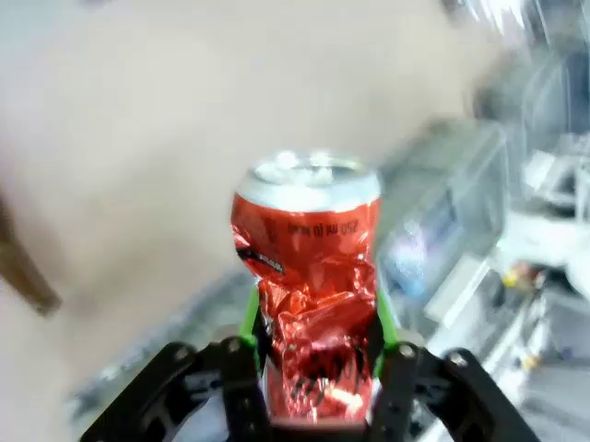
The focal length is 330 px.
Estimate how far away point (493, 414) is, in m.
0.072
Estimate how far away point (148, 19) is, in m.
0.239
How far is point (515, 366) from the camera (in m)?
1.013
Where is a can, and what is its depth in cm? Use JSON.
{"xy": [306, 209], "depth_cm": 11.1}
